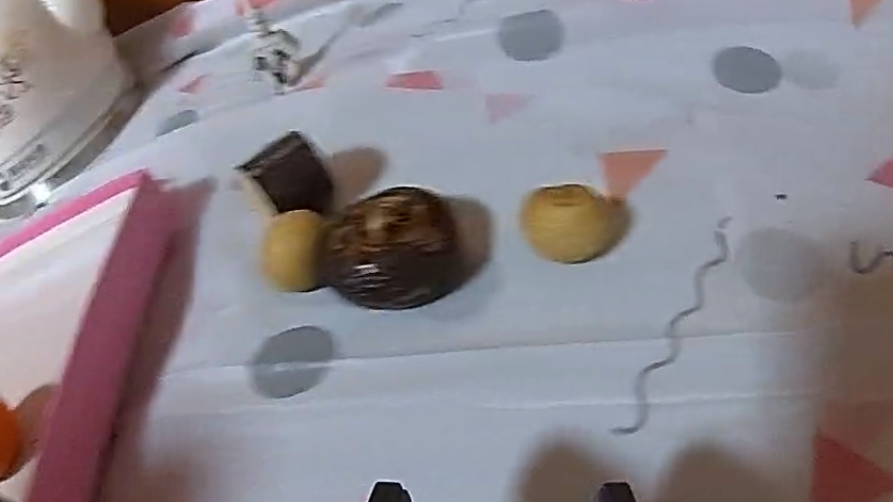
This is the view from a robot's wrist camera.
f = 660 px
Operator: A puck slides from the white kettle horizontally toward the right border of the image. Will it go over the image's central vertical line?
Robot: yes
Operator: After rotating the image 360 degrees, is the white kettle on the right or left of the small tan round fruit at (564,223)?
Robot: left
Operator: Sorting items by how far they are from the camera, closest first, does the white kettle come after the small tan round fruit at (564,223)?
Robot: yes
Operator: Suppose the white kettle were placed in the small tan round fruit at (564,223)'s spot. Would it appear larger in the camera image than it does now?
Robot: yes
